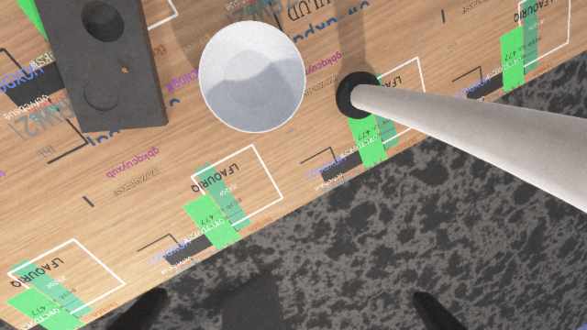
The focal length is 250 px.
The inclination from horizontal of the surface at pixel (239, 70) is 0 degrees.
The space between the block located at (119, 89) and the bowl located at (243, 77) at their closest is 0.07m.
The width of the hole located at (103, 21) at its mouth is 0.05m.
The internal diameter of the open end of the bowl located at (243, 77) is 0.16m.
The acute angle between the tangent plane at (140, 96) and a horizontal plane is 0 degrees.
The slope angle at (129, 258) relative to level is 0 degrees.
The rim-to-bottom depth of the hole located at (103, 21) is 0.02m.
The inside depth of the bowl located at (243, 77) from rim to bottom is 0.07m.
